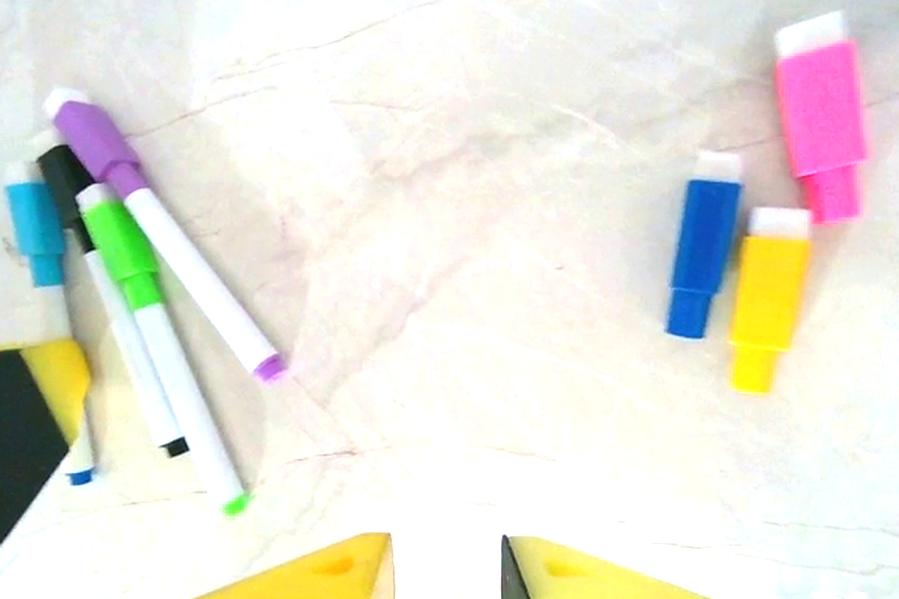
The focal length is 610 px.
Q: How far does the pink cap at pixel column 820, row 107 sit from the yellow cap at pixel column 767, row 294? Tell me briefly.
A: ~39 mm
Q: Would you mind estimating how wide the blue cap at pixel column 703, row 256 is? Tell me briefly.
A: Somewhere near 12 mm.
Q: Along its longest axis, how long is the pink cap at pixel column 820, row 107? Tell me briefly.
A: 41 mm end to end.
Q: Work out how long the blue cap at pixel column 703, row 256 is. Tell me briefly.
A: Approximately 43 mm.
